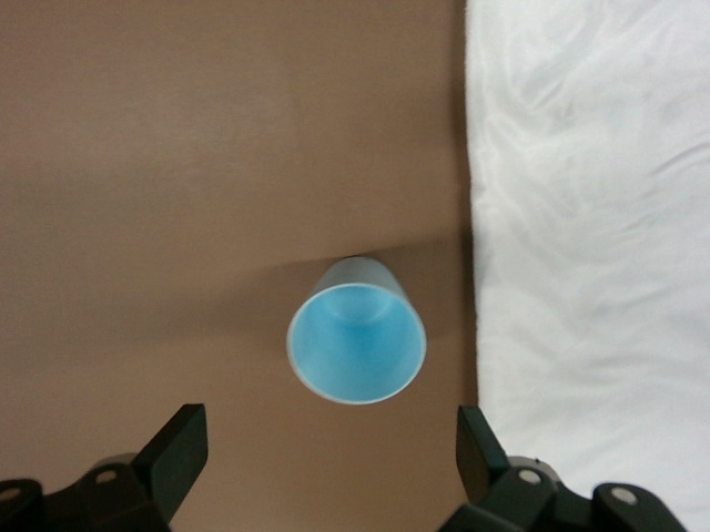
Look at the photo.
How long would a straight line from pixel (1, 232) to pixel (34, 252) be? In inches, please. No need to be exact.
1 inch
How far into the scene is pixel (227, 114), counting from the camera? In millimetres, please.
280 millimetres
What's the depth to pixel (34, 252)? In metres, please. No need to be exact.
0.31 metres
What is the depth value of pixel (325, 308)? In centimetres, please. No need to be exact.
32 centimetres
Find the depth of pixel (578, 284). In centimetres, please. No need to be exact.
31 centimetres
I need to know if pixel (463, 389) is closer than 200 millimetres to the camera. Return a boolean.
false
